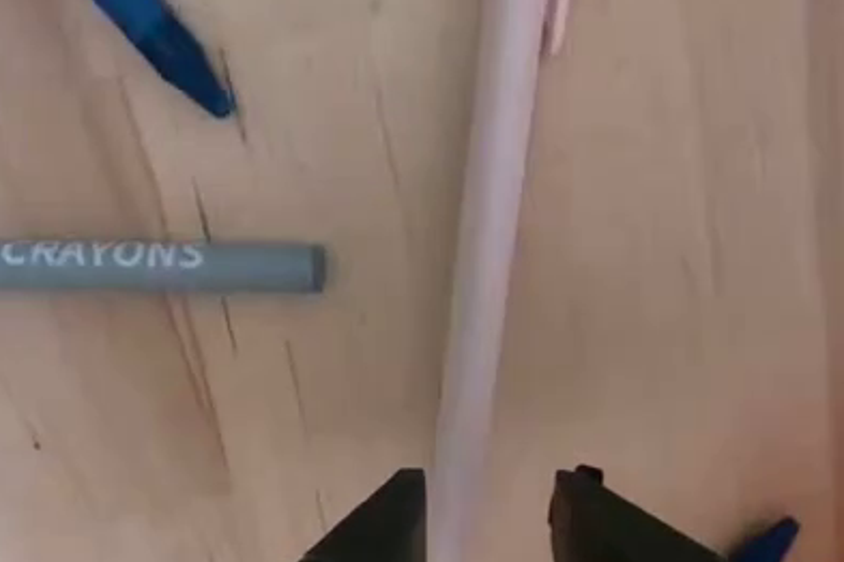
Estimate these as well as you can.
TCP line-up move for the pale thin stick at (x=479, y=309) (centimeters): left by 0.2, up by 2.4
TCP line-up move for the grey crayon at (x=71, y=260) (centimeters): left by 6.9, up by 3.4
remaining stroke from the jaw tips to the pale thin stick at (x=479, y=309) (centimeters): 2.2
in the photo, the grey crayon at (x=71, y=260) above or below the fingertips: above
